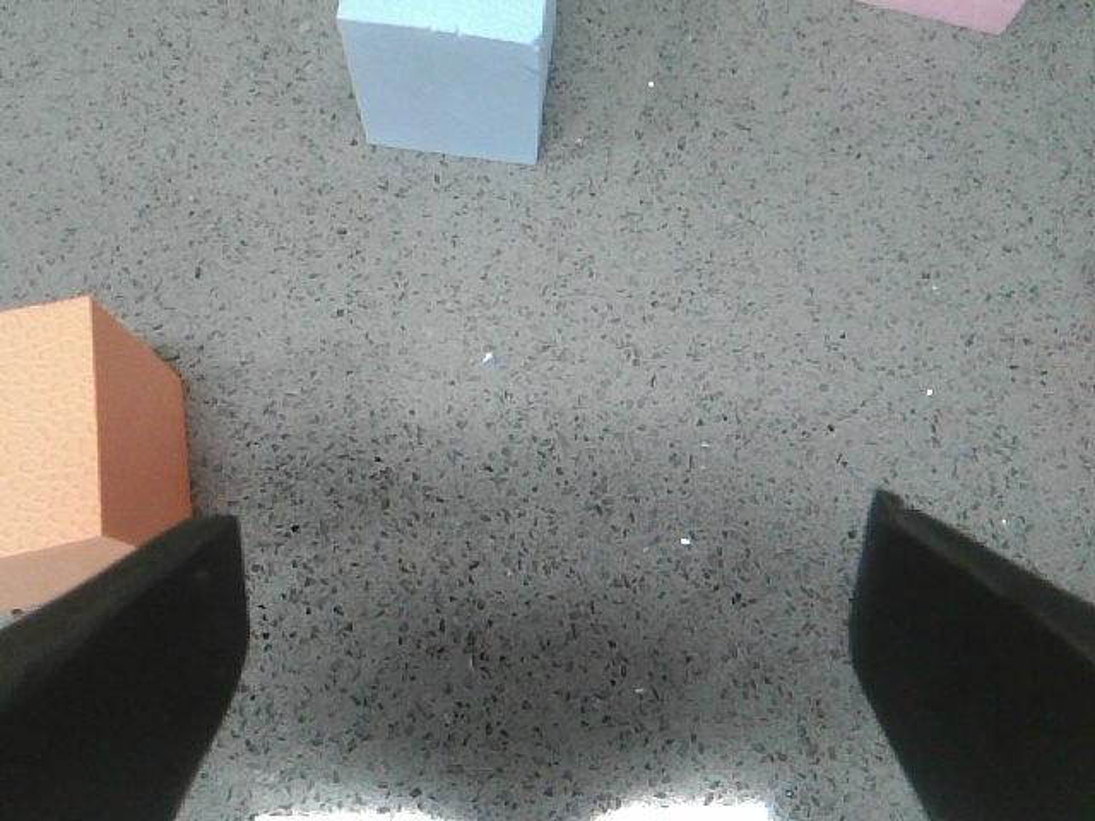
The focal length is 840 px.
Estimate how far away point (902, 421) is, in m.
0.267
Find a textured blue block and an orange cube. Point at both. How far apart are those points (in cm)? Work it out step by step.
Textured blue block: pixel (450, 76), depth: about 25.7 cm
Orange cube: pixel (93, 414), depth: about 19.7 cm
Offset in the image plane: about 12.6 cm
Depth offset = 25.7 - 19.7 = 6.0 cm
Distance = sqrt(offset in the image plane^2 + depth offset^2) = sqrt(12.6^2 + 6.0^2) = 14.0 cm
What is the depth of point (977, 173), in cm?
30.0
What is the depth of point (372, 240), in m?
0.283
